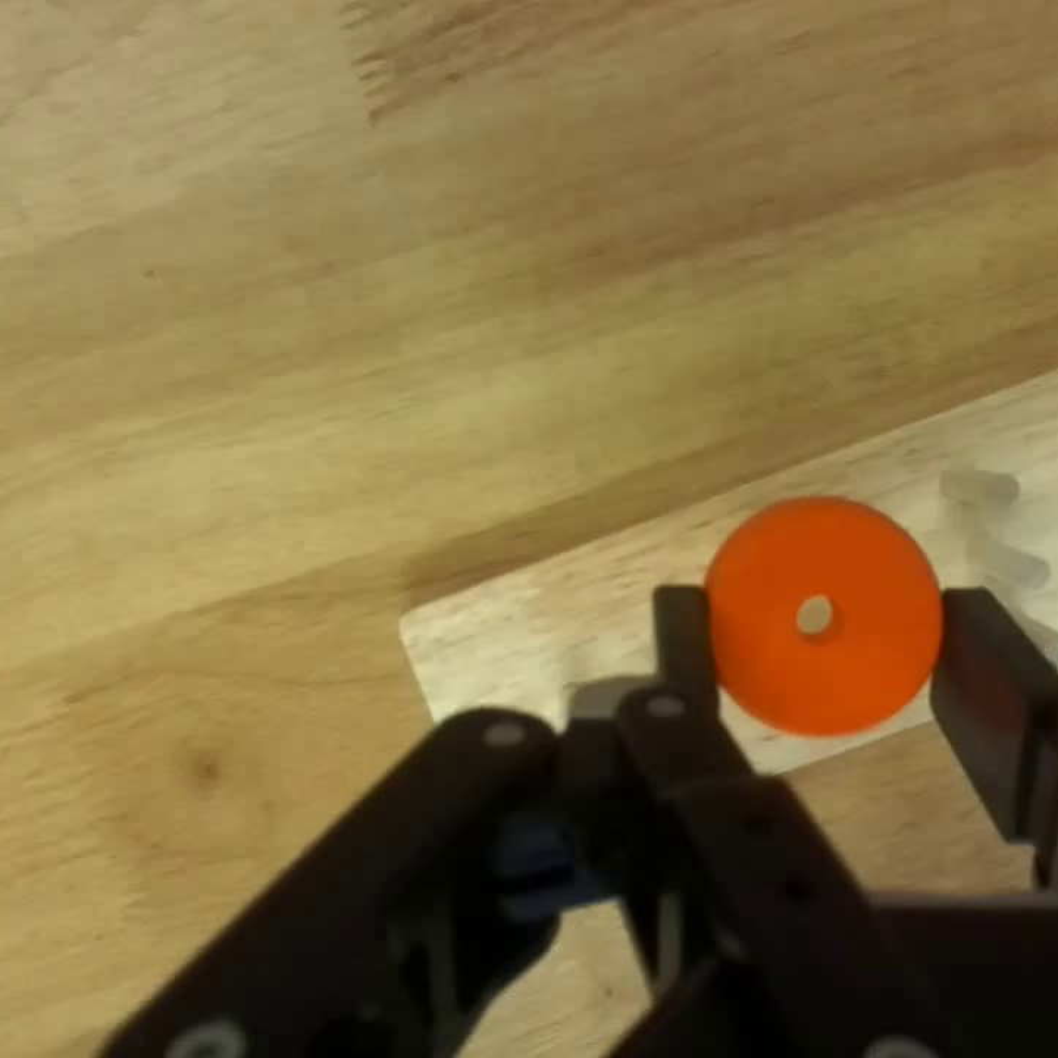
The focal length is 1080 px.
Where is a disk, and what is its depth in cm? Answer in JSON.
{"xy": [822, 682], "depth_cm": 16.2}
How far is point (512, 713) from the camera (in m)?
0.121
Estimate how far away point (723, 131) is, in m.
0.204
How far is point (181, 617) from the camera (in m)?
0.216
